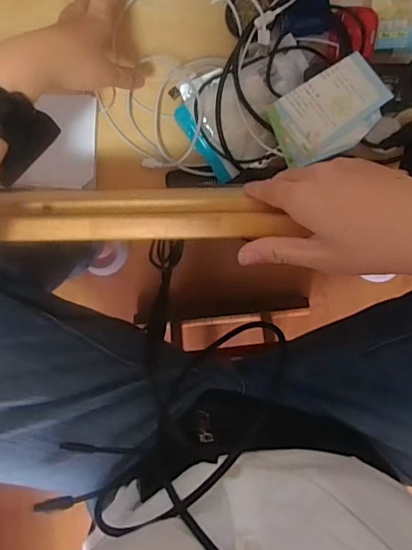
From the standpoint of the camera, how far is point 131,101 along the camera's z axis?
49.0 cm

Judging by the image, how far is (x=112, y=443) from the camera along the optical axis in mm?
477

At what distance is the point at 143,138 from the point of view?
0.498 metres

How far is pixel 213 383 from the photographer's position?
48.8cm

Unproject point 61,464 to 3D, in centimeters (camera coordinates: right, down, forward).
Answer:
(-13.7, 16.7, 45.5)

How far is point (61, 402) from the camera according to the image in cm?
43.0

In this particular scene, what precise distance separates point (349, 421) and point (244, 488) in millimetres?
171

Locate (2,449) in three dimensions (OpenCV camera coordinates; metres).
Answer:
(-0.176, 0.141, 0.413)

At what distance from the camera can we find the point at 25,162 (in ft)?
1.167

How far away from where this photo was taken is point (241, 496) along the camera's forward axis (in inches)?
13.01

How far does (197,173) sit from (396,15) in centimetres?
26.5

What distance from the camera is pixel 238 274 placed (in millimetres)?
842

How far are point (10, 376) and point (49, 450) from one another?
82 millimetres

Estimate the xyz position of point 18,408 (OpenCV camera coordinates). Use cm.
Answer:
(-16.1, 10.6, 40.4)

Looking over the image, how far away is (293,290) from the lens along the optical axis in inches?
32.14
